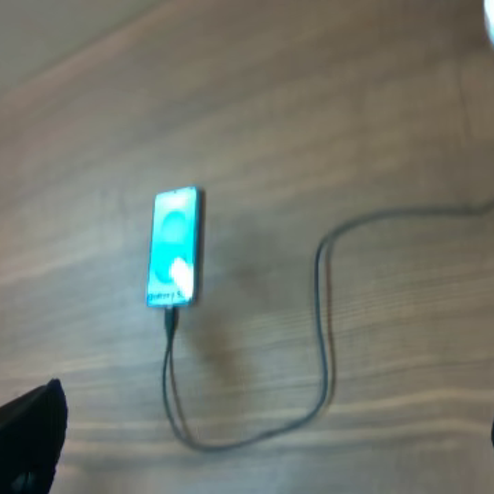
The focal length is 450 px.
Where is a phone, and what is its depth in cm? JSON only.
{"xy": [176, 238], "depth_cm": 54.5}
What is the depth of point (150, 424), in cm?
50.1
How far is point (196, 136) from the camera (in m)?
0.587
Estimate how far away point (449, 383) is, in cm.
38.7
